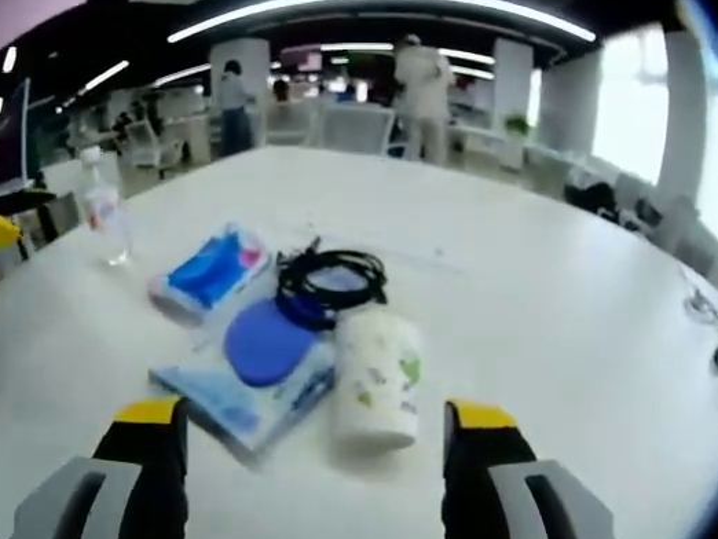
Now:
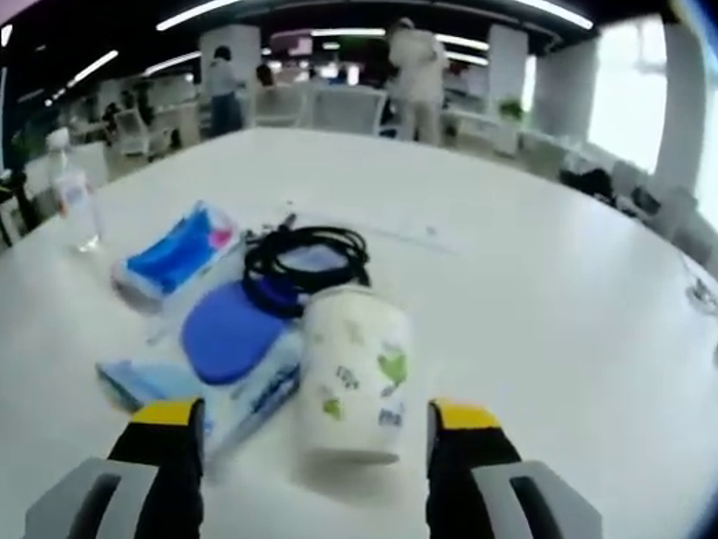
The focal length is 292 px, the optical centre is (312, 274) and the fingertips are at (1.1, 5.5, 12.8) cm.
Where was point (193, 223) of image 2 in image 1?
[225, 244]
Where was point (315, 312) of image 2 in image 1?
[347, 327]
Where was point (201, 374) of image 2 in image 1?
[244, 378]
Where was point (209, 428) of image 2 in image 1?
[254, 424]
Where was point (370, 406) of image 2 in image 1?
[393, 399]
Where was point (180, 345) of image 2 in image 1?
[223, 353]
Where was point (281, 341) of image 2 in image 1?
[312, 350]
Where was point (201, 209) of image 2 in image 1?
[232, 231]
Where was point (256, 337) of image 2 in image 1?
[291, 347]
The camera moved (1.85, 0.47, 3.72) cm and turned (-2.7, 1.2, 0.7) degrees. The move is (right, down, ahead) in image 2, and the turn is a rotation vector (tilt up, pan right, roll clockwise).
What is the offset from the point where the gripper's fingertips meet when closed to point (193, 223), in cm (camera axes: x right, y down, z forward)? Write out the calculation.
Match in image 1: (225, 244)
Lens distortion: too large to triangulate
Depth ≈ 29.9 cm
Right of the camera ≈ -13.1 cm
Down from the camera ≈ -5.6 cm
Offset = (right, down, depth) - fingertips = (-13.1, -5.6, 29.9) - (1.1, 5.5, 12.8) = (-14.2, -11.1, 17.1) cm
Would the fingertips close on that exact spot? no
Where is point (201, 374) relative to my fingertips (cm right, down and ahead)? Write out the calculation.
Match in image 1: (244, 378)
Lens distortion: too large to triangulate
Depth ≈ 17.4 cm
Right of the camera ≈ -7.3 cm
Down from the camera ≈ 6.6 cm
Offset = (right, down, depth) - fingertips = (-7.3, 6.6, 17.4) - (1.1, 5.5, 12.8) = (-8.4, 1.1, 4.6) cm
Would the fingertips close on that exact spot? no
